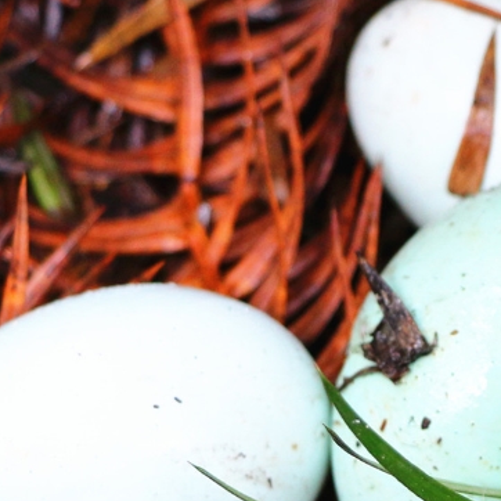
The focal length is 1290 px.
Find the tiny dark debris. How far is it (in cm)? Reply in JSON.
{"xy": [393, 331], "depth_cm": 17.7}
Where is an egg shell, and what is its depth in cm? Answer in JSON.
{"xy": [122, 442], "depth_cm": 17.3}
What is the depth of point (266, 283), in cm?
21.3
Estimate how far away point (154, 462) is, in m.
0.174
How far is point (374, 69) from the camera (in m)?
0.210
